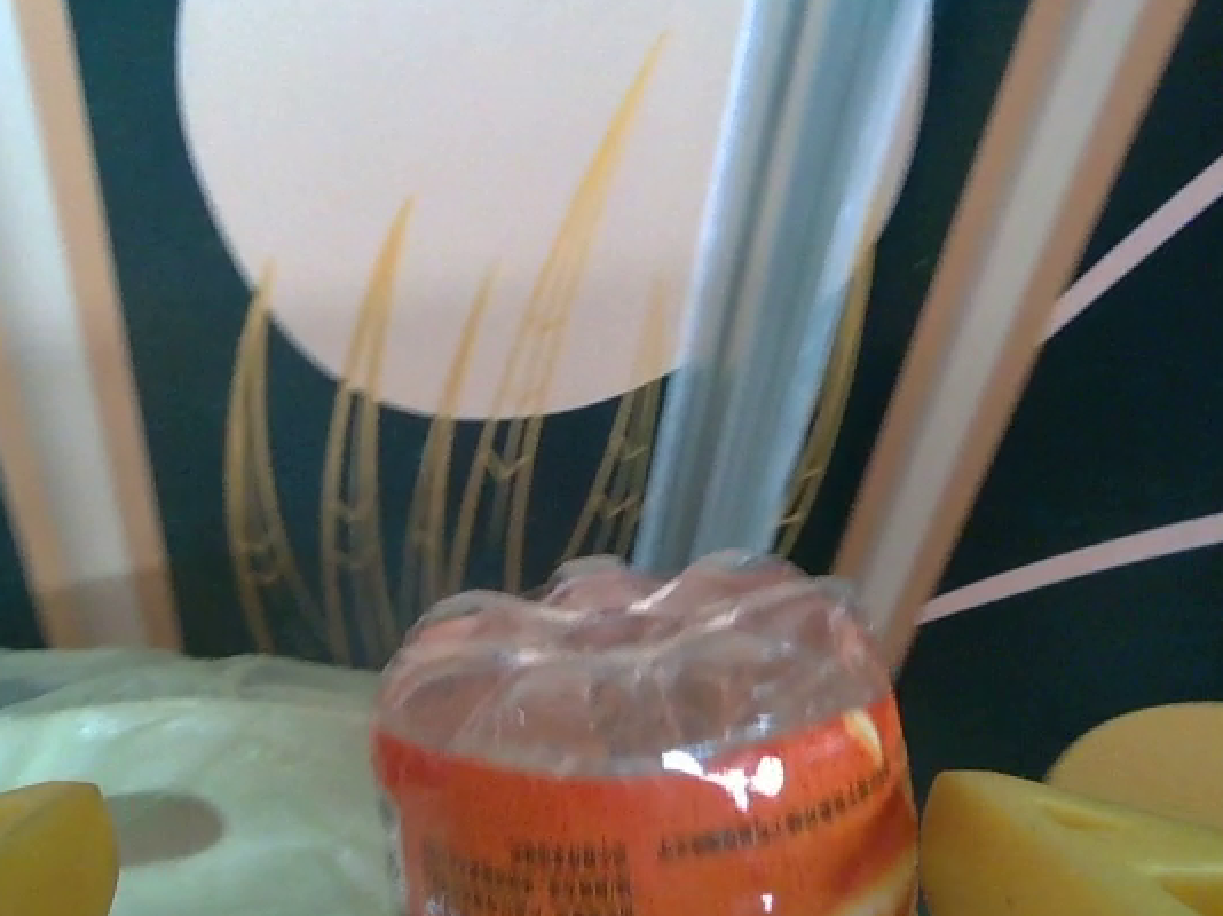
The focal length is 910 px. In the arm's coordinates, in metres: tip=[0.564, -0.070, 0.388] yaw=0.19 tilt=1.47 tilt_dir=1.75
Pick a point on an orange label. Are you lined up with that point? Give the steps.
Orange label: at (646, 827)
Where the gripper would land if lowered vertically: (516, 826)
Gap right in the picture ≈ 0.011 m
Gap up in the picture ≈ -0.006 m
Picture right, in the arm's axes = (cos(yaw), sin(yaw)) = (cos(0.19), sin(0.19)) = (0.982, 0.189)
Picture up, in the arm's axes = (-sin(yaw), cos(yaw)) = (-0.189, 0.982)
Move = gap right × picture right + gap up × picture up = 0.011 × (0.982, 0.189) + (-0.006) × (-0.189, 0.982) = (0.012, -0.004) m
Target = tip + move = (0.564, -0.070) + (0.012, -0.004) = (0.576, -0.074) m
Length of the move = √(0.012² + (-0.004)²) = 0.013 m
Lined up (within 0.02 m)? 0.013 < 0.02, so yes
